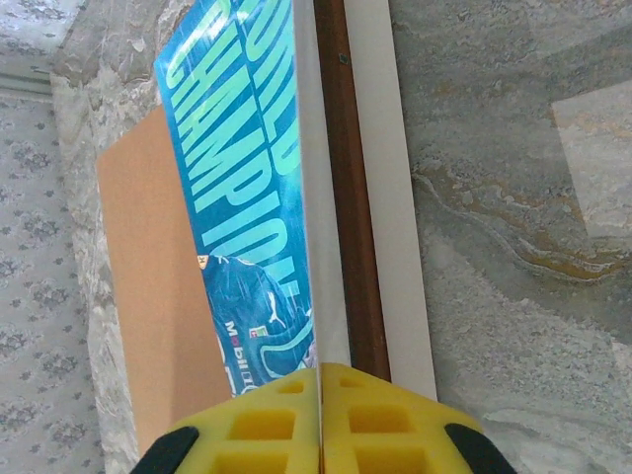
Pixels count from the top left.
Depth to point x=503, y=310, please. Give it in centimetres. Leave out the unit. Answer: 16.0
Who is nearer to the camera, point x=462, y=75 or point x=132, y=369? Answer: point x=462, y=75
Estimate how far from the lens point x=42, y=280 is. Give it in centimetres. Leave out the unit. Answer: 62.0
From the camera, how far is point x=109, y=250 in centimetres? Leave out the unit. Answer: 49.1
How far off is point x=77, y=103 from whoever took this picture in centimetres? Leave out the unit. Answer: 52.2
Estimate depth: point x=127, y=402. Give it in centimetres. Leave out the unit. Answer: 50.4
Calculate the distance from point x=132, y=369 to point x=109, y=250. Give it in centimetres. Leave out the unit. Answer: 15.3
